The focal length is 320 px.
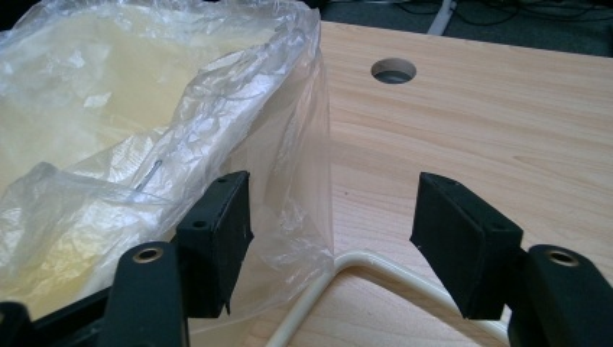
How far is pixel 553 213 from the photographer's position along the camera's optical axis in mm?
231

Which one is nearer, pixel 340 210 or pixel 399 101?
pixel 340 210

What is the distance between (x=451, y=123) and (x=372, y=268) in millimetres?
166

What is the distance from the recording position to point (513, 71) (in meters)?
0.333

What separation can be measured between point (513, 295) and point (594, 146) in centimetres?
28.2

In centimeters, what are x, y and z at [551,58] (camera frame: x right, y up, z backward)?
(26.8, 12.5, -34.0)

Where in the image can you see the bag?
(143, 109)

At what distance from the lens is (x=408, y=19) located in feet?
5.473

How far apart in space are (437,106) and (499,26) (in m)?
1.620

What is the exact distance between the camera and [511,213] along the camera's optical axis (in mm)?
235

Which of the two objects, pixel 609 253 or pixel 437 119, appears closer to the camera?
pixel 609 253

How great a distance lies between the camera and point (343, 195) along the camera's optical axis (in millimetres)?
260

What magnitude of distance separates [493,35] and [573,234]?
1628mm

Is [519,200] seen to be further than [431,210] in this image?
Yes

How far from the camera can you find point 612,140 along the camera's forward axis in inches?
10.45

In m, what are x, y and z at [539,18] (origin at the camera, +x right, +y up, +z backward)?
(1.165, 0.772, -1.552)

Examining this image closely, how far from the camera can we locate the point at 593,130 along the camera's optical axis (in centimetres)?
27.4

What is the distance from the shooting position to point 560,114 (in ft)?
0.949
